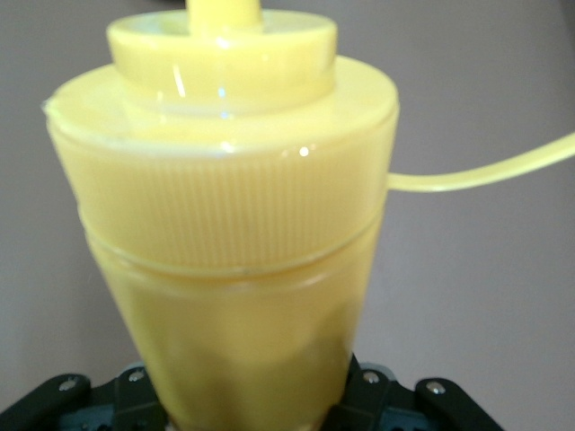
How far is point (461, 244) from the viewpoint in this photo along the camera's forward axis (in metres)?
0.363

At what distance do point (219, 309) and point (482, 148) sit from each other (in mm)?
392

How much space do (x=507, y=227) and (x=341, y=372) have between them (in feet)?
1.071

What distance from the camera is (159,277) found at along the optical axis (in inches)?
2.50

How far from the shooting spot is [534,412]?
338mm

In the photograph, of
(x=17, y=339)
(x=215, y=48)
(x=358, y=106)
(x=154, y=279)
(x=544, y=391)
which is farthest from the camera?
(x=17, y=339)

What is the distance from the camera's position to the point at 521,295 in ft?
1.155

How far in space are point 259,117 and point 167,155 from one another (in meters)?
0.046

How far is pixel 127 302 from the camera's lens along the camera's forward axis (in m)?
0.069

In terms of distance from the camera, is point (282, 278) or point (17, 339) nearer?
point (282, 278)

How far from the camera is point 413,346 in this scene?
0.356m

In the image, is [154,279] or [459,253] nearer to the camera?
[154,279]

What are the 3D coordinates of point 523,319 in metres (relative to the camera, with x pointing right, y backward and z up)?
(0.237, -0.349, -0.104)

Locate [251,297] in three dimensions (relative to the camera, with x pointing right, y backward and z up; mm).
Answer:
(-7, -64, -15)

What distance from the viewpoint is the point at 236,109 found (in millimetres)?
97

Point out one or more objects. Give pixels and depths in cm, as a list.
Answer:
- yellow bottle (234, 233): 6.4 cm

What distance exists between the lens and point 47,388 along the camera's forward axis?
0.345 ft
